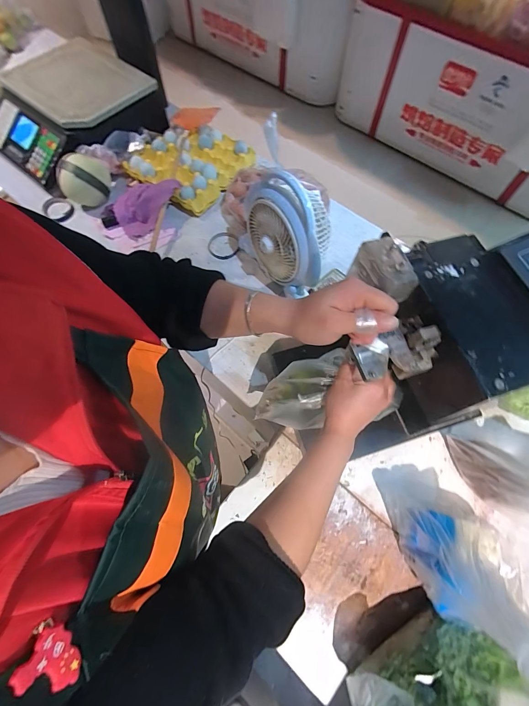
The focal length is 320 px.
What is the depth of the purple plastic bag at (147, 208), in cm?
88.2
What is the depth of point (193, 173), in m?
0.914
